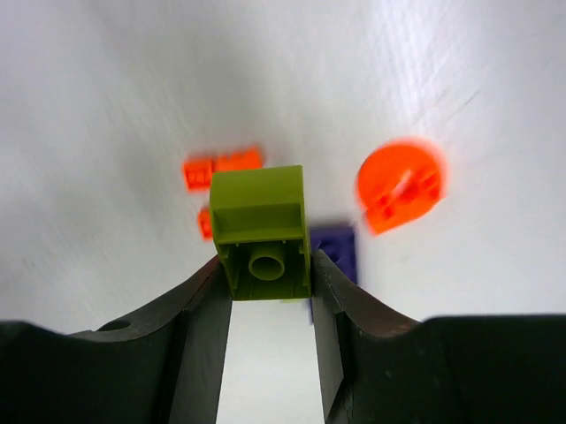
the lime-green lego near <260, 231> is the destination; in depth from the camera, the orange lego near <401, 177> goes closer
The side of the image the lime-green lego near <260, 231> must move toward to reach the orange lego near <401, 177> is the right.
